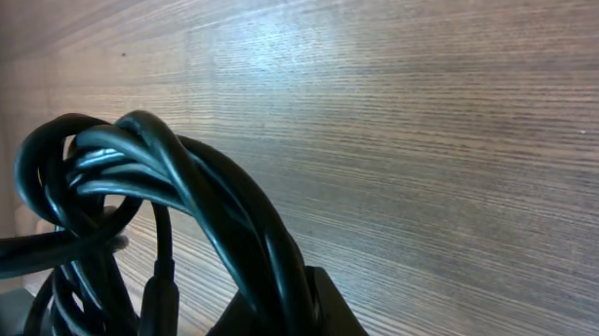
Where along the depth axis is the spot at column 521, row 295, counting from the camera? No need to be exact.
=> 0.19 m
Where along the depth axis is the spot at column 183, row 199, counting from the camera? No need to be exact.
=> 0.07 m
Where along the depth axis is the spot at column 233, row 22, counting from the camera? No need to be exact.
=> 0.28 m
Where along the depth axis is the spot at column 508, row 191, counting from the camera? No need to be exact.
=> 0.19 m
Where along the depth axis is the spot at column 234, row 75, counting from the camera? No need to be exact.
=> 0.29 m
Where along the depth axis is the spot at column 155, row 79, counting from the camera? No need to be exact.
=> 0.36 m
